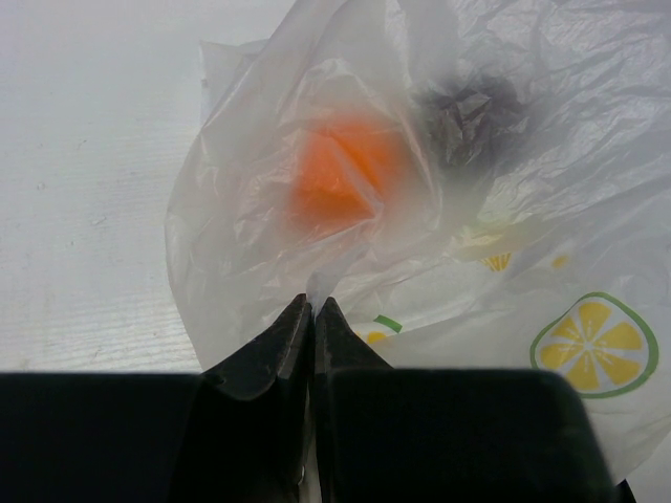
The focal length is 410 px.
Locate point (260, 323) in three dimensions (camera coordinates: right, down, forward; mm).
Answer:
(-47, 43, 273)

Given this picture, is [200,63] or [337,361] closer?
[337,361]

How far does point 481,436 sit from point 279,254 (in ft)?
0.875

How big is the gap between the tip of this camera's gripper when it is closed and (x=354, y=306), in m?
0.136

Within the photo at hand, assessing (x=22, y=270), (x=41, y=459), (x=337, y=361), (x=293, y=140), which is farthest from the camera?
(x=293, y=140)

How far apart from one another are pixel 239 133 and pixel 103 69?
11.1 cm

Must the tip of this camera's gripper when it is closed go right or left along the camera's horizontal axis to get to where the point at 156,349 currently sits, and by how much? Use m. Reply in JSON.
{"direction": "left", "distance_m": 0.104}

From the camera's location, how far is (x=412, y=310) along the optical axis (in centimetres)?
28.8

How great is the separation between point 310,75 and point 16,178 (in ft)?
0.701

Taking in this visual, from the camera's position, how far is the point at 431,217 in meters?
0.308

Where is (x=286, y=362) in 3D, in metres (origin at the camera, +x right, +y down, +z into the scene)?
(-0.010, 0.022, 0.088)

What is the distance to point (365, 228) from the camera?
0.975ft

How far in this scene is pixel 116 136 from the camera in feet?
0.944

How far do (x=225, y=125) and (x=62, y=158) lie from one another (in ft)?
0.368

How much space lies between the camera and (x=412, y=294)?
28.9 centimetres

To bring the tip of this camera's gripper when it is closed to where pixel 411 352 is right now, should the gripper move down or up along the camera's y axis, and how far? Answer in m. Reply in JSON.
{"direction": "down", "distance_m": 0.048}

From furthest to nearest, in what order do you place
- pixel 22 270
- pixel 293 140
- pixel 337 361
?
1. pixel 293 140
2. pixel 22 270
3. pixel 337 361

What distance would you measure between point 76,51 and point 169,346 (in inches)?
9.05

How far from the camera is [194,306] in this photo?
0.267m

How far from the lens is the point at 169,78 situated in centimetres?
31.1

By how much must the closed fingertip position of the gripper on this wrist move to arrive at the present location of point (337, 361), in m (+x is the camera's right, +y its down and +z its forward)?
(0.007, 0.005, -0.062)

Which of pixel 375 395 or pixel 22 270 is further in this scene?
pixel 22 270

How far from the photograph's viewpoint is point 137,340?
254mm

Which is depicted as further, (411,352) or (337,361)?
(411,352)

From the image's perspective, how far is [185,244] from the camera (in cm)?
27.8

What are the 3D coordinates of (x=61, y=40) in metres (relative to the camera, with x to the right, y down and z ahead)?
(-0.200, -0.161, 0.300)

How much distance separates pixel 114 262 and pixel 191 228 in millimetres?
53
